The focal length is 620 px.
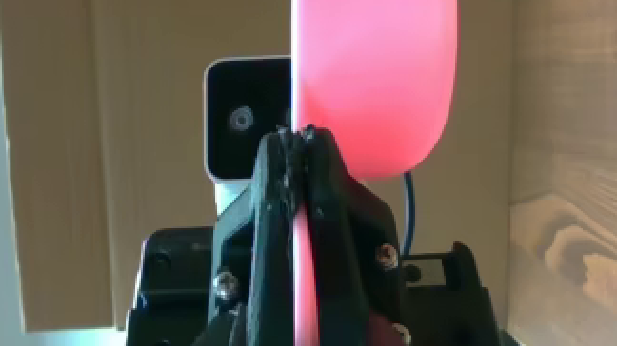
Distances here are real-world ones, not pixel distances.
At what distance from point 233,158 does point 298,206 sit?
9.8cm

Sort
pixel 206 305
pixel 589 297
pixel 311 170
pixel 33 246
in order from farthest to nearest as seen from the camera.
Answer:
pixel 33 246 → pixel 589 297 → pixel 206 305 → pixel 311 170

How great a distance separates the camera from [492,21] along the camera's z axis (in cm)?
87.5

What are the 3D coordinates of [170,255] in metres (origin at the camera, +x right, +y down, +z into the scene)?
(-0.040, 0.023, 0.179)

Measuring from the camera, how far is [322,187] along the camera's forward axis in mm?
107

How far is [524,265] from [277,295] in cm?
87.1

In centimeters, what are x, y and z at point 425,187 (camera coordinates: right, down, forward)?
(17.4, 2.0, 92.8)

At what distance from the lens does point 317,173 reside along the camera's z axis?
10.9 centimetres

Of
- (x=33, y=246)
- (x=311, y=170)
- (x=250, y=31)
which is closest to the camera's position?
(x=311, y=170)

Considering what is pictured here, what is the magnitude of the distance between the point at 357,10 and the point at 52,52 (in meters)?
0.840

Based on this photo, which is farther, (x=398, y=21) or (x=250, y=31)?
(x=250, y=31)

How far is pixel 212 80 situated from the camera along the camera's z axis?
0.663 ft

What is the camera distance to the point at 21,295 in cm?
95.8

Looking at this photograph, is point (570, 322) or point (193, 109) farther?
point (193, 109)

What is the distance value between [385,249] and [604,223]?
0.614m

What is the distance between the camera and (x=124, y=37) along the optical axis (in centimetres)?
85.9

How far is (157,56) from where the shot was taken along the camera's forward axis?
2.846 ft

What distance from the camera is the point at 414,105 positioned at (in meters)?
0.125

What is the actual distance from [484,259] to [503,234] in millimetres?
48

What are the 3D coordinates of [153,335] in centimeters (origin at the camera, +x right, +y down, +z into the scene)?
(-4.2, 4.4, 17.3)

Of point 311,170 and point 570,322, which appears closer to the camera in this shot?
point 311,170

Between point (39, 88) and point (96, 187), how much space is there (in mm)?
165

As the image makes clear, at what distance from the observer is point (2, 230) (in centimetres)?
248.2
